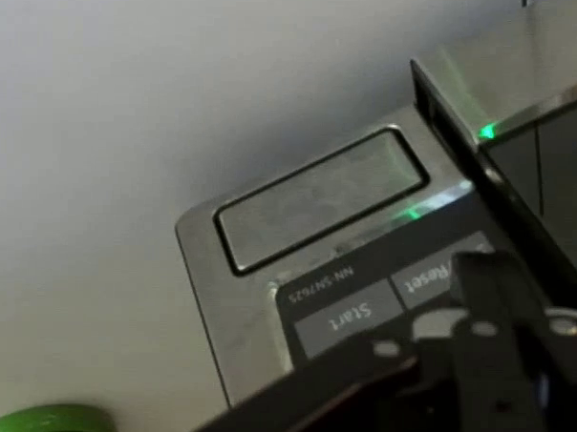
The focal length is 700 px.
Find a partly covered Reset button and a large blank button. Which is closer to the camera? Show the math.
Partly covered Reset button: at (420, 278), depth ~ 19.2 cm
Large blank button: at (323, 199), depth ~ 21.4 cm
Depths: 19.2 < 21.4
Closer: partly covered Reset button
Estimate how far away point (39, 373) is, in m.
0.29
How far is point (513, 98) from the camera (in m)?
0.20
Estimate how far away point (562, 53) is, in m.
0.21
